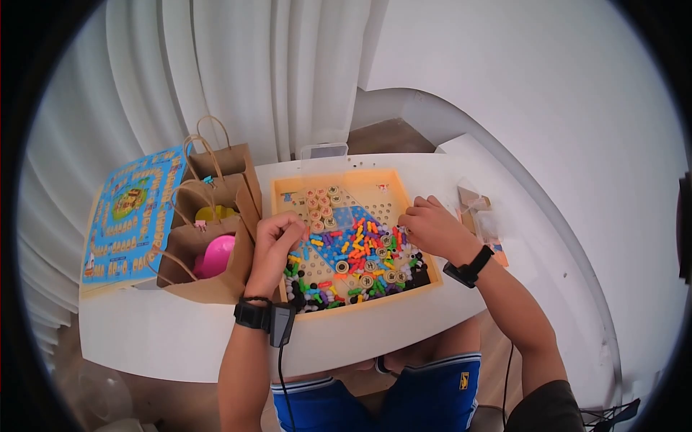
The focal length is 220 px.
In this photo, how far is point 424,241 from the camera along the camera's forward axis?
0.376 m

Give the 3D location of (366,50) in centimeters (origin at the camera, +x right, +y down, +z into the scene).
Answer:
(5.0, -80.1, 76.1)

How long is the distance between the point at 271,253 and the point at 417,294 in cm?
26.9

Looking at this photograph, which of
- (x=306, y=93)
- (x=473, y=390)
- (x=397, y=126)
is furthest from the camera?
(x=397, y=126)

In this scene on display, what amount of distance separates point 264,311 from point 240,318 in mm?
40

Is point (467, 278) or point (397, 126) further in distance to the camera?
point (397, 126)

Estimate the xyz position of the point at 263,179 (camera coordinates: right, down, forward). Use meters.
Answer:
(-0.219, -0.116, 0.491)

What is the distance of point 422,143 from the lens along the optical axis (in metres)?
1.696

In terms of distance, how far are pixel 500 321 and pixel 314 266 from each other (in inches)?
13.72

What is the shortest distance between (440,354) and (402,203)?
15.78 inches

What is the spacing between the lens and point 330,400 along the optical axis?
14.17 inches

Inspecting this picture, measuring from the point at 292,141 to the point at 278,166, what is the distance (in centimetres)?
52.0

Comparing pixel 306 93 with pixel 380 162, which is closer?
pixel 380 162

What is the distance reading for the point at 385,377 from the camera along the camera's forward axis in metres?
0.845

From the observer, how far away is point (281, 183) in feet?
1.568

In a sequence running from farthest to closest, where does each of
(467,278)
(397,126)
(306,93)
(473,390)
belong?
(397,126), (306,93), (473,390), (467,278)

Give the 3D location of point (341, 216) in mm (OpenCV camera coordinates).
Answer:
(-28, -25, 474)

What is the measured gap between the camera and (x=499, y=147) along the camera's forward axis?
4.293 ft

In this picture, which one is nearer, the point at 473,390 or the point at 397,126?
the point at 473,390

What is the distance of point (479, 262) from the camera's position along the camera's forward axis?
31.5cm

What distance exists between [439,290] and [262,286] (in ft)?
1.026

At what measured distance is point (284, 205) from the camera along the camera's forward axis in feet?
1.513

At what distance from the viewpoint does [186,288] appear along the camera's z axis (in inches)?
8.39
